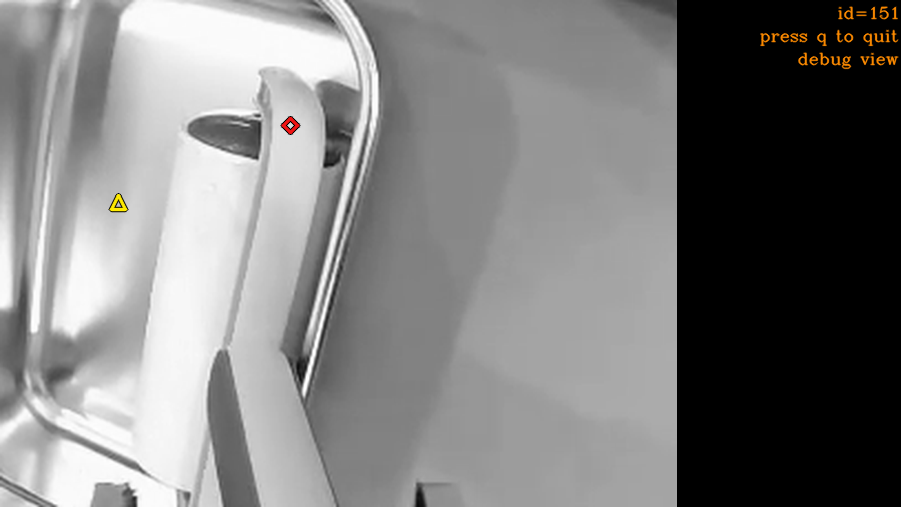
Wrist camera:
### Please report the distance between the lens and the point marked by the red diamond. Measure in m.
0.174 m

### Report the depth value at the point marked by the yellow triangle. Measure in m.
0.256 m

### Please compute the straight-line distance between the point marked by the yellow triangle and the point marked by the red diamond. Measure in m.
0.104 m

